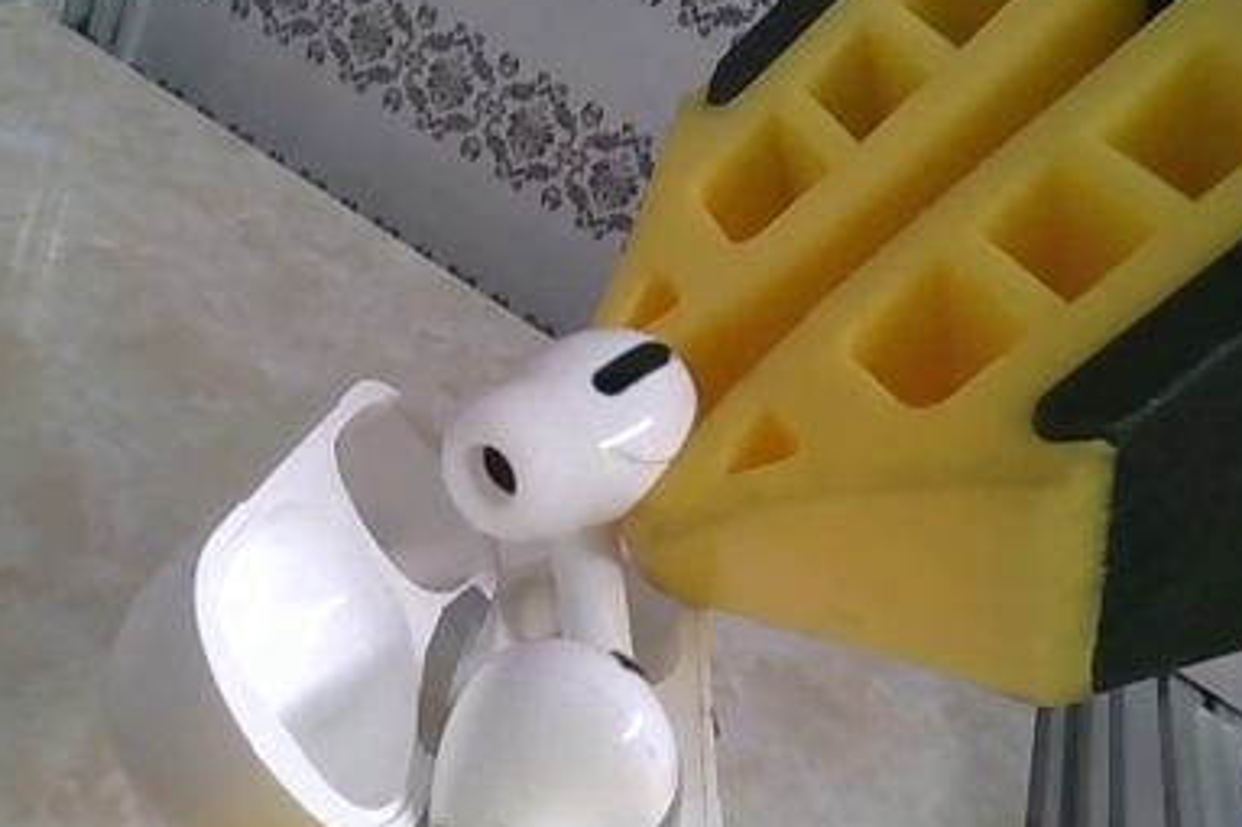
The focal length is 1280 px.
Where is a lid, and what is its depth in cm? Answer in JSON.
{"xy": [355, 595], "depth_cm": 9.2}
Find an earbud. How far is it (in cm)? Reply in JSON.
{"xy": [556, 750], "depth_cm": 7.6}
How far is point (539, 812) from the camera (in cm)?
7.6
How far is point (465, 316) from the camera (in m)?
0.70
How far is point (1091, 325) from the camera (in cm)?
8.7
